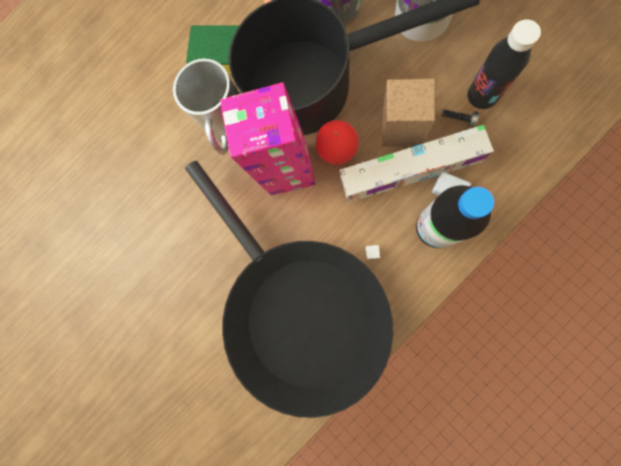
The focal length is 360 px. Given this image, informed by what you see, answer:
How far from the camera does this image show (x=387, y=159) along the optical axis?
1.675 feet

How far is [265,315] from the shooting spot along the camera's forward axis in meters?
0.551

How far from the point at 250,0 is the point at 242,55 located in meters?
0.155

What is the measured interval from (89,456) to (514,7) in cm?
96.5

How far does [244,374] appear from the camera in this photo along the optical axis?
0.512 m

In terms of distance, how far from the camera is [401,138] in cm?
52.5

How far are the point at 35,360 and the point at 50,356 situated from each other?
2.9cm

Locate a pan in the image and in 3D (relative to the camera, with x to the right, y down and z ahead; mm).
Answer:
(302, 320), at (-12, 132, 543)

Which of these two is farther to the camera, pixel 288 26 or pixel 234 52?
pixel 288 26

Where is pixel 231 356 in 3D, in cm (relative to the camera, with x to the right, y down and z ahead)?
(-11.2, 17.5, 51.2)

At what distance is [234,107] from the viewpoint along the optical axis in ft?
1.304

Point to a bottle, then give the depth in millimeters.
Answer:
(455, 216), 386 millimeters

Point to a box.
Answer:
(416, 163)

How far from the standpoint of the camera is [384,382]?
3.922 feet

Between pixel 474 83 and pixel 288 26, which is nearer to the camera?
pixel 474 83

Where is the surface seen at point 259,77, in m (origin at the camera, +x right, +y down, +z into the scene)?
(-0.085, -0.259, 0.600)

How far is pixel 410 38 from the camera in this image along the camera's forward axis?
0.576 metres

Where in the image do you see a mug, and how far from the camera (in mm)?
[204, 95], 570 mm

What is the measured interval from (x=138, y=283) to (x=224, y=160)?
0.245m

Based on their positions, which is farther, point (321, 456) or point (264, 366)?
point (321, 456)

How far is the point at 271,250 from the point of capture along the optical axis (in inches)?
20.49
